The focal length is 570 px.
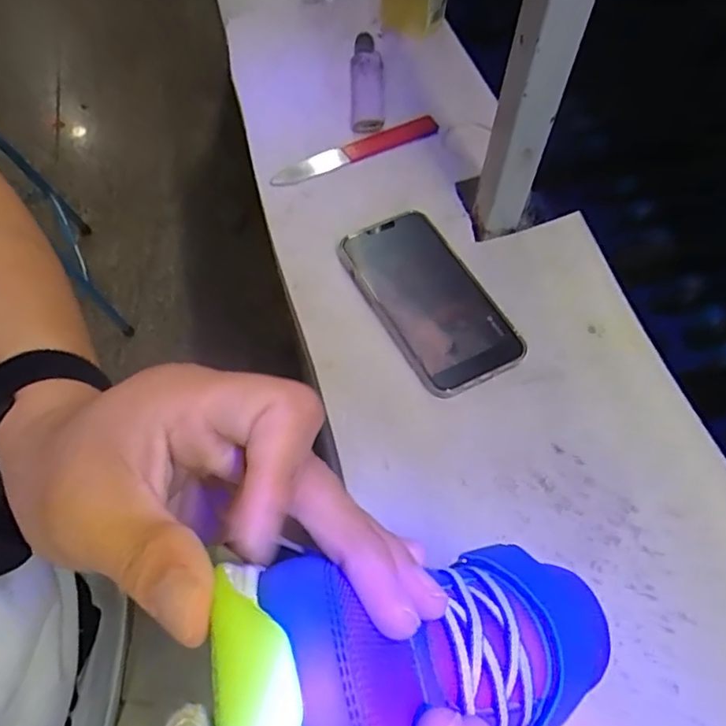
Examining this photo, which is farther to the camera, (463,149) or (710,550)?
(463,149)

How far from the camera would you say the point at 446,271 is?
46.2 centimetres

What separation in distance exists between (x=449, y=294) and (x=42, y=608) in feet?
1.110

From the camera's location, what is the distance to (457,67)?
23.67 inches

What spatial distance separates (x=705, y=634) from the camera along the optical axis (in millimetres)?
333

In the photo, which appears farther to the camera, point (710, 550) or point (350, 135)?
point (350, 135)

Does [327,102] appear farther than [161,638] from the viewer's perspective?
Yes

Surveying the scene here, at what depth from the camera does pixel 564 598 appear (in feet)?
0.739

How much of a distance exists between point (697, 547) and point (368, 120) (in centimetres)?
44.2

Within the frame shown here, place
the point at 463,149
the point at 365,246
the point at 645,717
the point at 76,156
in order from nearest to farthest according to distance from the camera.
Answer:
1. the point at 645,717
2. the point at 365,246
3. the point at 463,149
4. the point at 76,156

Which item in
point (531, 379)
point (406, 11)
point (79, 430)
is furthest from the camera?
point (406, 11)

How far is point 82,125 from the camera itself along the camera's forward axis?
5.867ft

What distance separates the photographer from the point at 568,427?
399mm

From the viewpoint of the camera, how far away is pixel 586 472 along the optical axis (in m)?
0.384

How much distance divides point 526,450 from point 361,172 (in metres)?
0.294

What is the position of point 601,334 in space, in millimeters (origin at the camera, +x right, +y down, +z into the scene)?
(177, -20, 439)

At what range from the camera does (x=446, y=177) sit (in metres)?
0.522

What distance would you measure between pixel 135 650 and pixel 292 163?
0.418 metres

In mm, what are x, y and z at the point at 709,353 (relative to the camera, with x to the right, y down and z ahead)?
(296, -6, 510)

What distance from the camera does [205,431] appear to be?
174 millimetres

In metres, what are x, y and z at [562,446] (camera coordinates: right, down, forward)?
(0.134, 0.058, 0.393)

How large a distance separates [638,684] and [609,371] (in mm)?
204

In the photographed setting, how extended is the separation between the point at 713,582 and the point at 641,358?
0.512 feet
